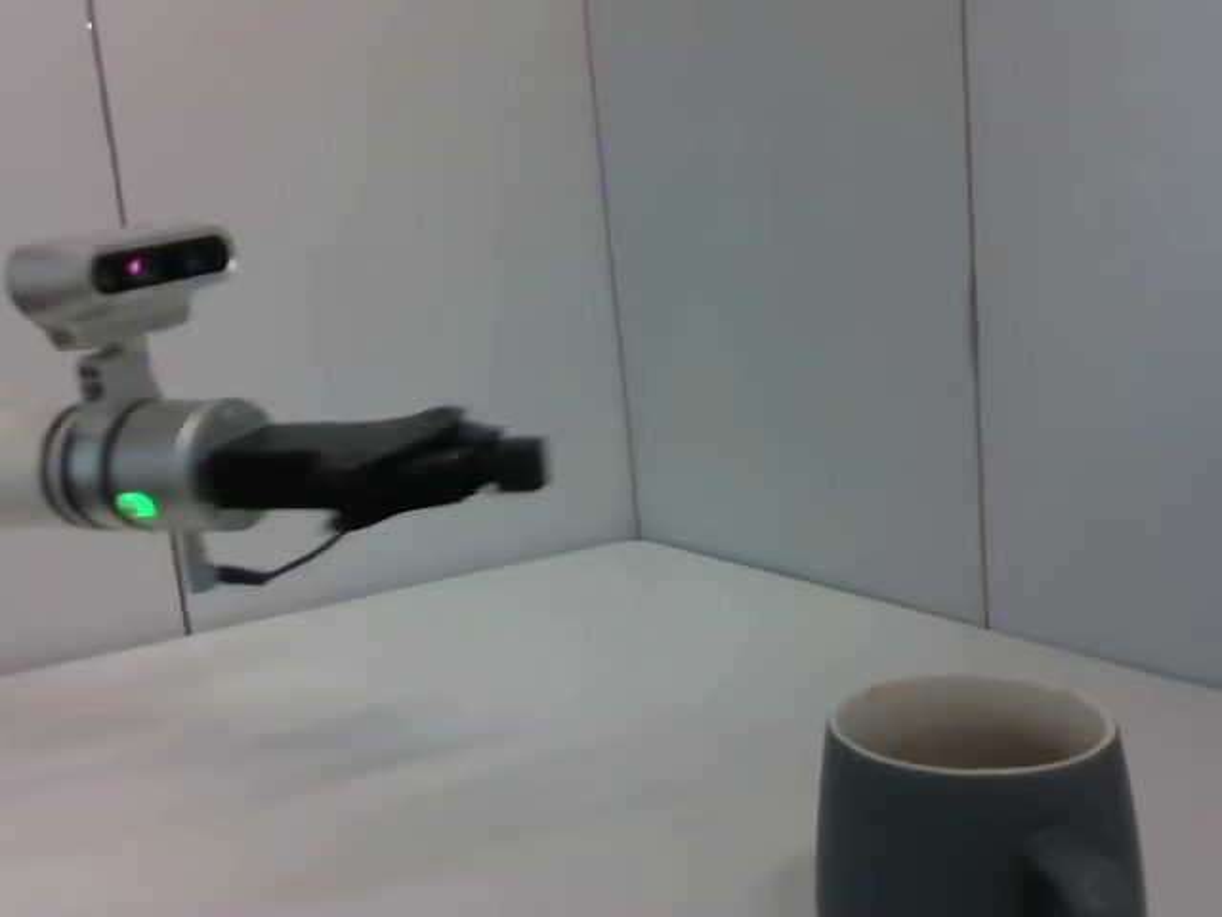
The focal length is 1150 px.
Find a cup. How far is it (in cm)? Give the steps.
Pixel: (978, 797)
Opposite edges: (821, 795), (1131, 795)
Apparent size = 1131 − 821 = 310 px
Physical size ≈ 8.1 cm
Distance = focal length × physical size / apparent size = 1150 × 8.1 / 310 = 30.0 cm
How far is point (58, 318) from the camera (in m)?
0.48
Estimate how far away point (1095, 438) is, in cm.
60.1
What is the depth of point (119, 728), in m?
0.65
